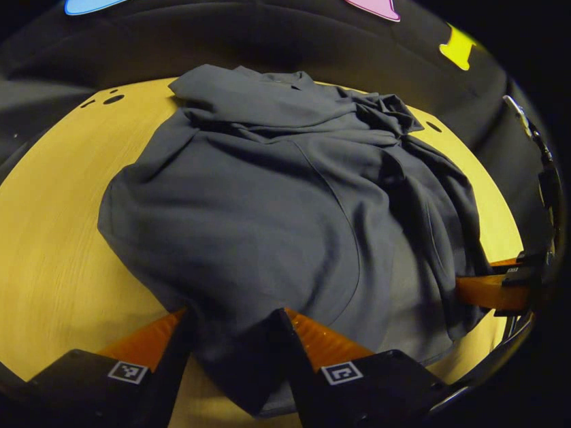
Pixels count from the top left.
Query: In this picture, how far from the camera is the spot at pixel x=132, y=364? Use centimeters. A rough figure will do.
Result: 5 cm
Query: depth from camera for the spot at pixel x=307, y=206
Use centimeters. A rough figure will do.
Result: 19 cm
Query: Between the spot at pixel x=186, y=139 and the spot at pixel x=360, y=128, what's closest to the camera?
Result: the spot at pixel x=186, y=139
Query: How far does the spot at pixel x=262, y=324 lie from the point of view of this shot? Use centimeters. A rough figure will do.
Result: 12 cm
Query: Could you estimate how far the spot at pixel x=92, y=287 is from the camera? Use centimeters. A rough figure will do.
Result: 11 cm
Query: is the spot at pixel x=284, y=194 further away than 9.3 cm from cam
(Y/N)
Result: Y
